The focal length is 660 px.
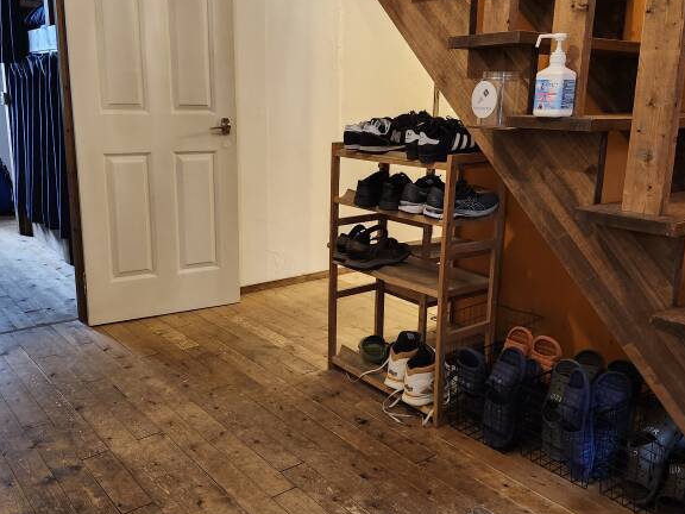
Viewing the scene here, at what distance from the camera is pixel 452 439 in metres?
2.15

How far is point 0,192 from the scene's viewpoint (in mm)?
5755

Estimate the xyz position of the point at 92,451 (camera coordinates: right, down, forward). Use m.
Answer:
(-0.78, 0.60, 2.03)

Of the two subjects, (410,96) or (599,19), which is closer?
(599,19)

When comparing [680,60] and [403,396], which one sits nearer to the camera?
[680,60]

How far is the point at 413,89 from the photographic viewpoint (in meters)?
4.07

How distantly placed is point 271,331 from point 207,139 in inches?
38.6

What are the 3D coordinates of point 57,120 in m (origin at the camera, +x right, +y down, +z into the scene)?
(-1.68, -0.81, 3.81)

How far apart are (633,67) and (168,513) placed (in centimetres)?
177

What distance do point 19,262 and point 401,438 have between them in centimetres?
321

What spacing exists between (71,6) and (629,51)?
222 centimetres

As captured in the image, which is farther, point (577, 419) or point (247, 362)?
point (247, 362)

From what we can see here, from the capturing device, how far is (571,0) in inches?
55.3

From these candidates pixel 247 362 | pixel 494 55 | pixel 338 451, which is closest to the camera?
pixel 494 55

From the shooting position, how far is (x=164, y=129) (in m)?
3.04

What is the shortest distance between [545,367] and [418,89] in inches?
92.4

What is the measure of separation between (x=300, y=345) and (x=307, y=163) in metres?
1.24

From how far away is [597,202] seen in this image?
1.45 m

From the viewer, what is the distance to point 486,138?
1.66m

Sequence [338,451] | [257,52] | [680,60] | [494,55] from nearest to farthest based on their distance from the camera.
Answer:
[680,60], [494,55], [338,451], [257,52]

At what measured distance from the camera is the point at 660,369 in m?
1.43

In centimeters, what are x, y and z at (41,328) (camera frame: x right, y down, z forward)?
(-141, 34, 304)

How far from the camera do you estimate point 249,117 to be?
344 centimetres
